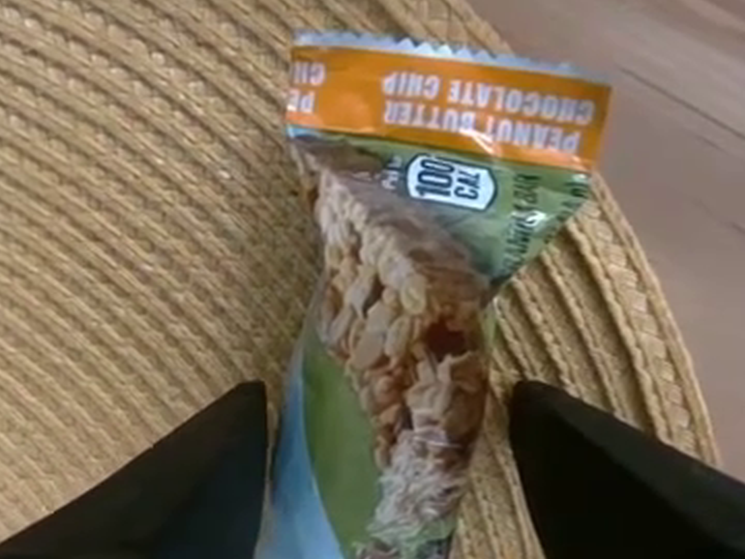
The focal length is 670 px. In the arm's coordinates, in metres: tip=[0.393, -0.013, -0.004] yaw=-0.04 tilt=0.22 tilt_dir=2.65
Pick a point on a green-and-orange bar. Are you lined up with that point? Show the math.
Green-and-orange bar: at (412, 290)
Where the gripper would land: (392, 406)
Gap right in the image ≈ 0.004 m
Gap up in the image ≈ 0.024 m
Image right, in the arm's axes = (cos(yaw), sin(yaw)) = (cos(-0.04), sin(-0.04)) = (0.999, -0.040)
Image up, in the arm's axes = (-sin(yaw), cos(yaw)) = (0.040, 0.999)
Move = gap right × image right + gap up × image up = 0.004 × (0.999, -0.040) + 0.024 × (0.040, 0.999) = (0.005, 0.024) m
Target = tip + move = (0.393, -0.013) + (0.005, 0.024) = (0.398, 0.011) m
Distance to move = √(0.005² + 0.024²) = 0.025 m
Lined up (within 0.02 m)? 0.025 ≥ 0.02, so no
